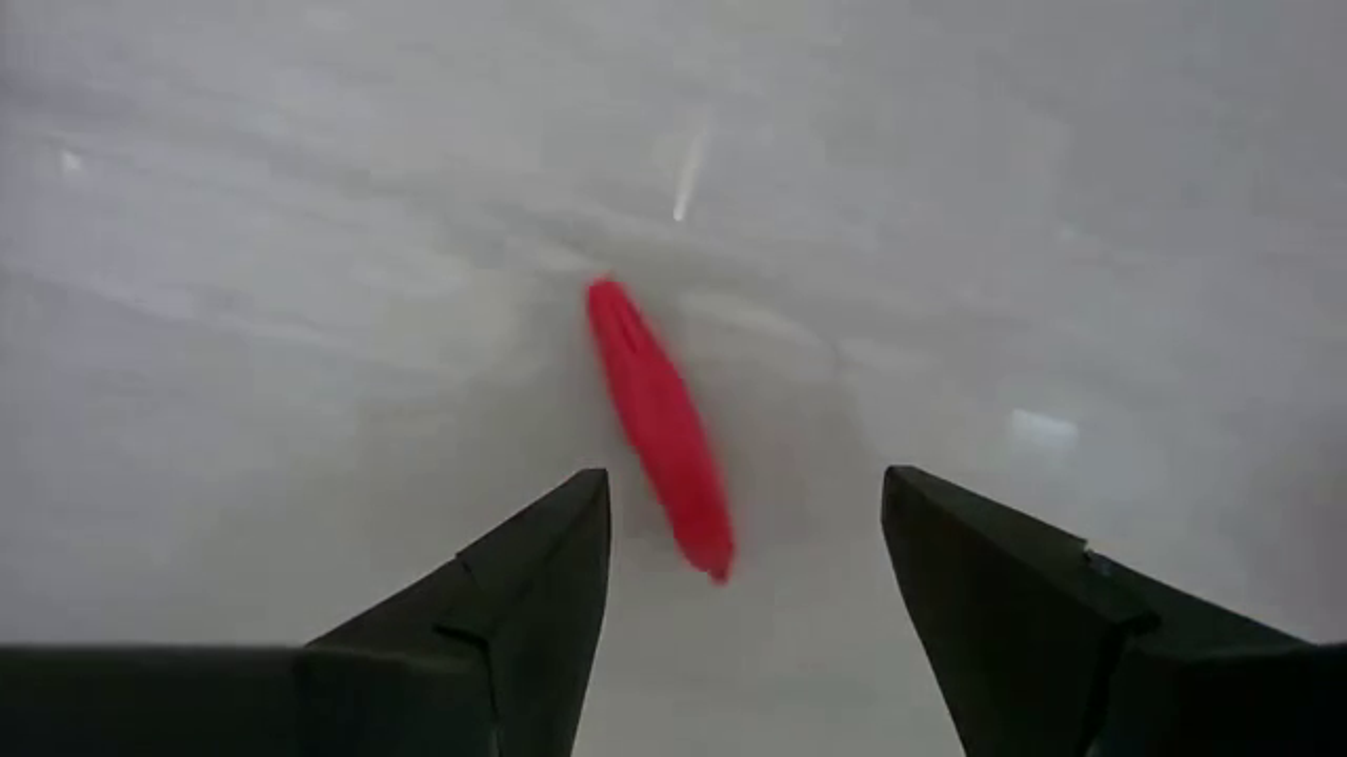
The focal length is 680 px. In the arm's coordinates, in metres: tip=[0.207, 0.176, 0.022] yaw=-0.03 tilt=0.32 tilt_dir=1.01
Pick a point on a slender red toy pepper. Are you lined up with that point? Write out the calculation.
Slender red toy pepper: at (657, 430)
Where the gripper would land: (716, 480)
Gap right in the picture ≈ -0.011 m
Gap up in the picture ≈ 0.010 m
Picture right, in the arm's axes = (cos(yaw), sin(yaw)) = (cos(-0.03), sin(-0.03)) = (1.000, -0.030)
Picture up, in the arm's axes = (-sin(yaw), cos(yaw)) = (0.030, 1.000)
Move = gap right * picture right + gap up * picture up = -0.011 * (1.000, -0.030) + 0.010 * (0.030, 1.000) = (-0.011, 0.010) m
Goal = tip + move = (0.207, 0.176) + (-0.011, 0.010) = (0.196, 0.186) m
Length of the move = sqrt((-0.011)^2 + 0.010^2) = 0.015 m
Lined up (within 0.02 m)? 0.015 < 0.02, so yes
